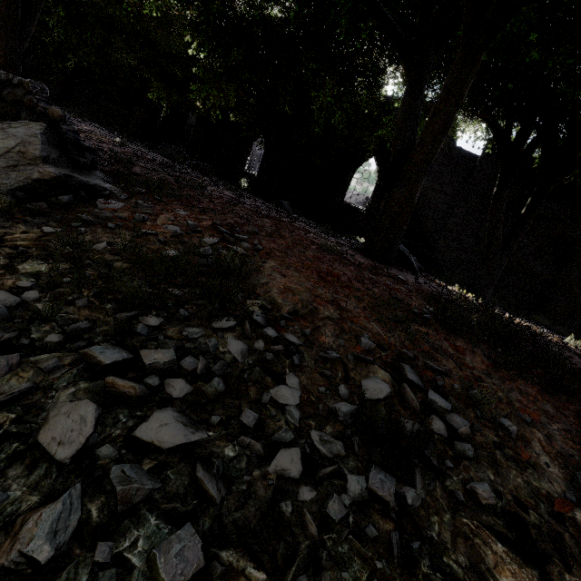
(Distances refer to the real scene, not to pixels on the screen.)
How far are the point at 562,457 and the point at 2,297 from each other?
342 centimetres

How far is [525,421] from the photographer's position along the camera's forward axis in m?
2.00

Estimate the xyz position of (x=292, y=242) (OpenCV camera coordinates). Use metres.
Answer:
(0.03, -0.60, 3.67)

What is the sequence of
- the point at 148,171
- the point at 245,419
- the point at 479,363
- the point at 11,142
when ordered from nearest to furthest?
the point at 245,419 < the point at 479,363 < the point at 11,142 < the point at 148,171

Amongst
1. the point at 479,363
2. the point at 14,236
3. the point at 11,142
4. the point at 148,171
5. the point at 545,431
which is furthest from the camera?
the point at 148,171

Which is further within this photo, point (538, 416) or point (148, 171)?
point (148, 171)

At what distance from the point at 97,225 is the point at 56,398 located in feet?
6.43

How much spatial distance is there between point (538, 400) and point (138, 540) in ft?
9.08

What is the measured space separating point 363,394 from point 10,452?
1.45 metres

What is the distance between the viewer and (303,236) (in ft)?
13.6

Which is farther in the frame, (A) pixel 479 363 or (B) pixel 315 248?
(B) pixel 315 248

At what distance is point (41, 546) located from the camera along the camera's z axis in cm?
82

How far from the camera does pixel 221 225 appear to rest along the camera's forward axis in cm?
353

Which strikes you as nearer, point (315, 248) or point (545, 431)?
point (545, 431)

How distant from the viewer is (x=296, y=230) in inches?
179

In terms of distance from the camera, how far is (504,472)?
5.18 ft

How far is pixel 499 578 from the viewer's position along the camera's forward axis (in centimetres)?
113

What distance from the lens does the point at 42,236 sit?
2252 millimetres

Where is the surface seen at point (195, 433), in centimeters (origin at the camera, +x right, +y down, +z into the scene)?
(-41, 61, 124)

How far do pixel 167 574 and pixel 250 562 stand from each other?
260 millimetres

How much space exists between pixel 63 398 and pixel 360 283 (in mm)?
2716

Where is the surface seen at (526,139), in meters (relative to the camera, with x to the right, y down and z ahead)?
(6.19, -3.96, 7.60)

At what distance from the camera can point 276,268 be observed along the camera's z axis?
110 inches
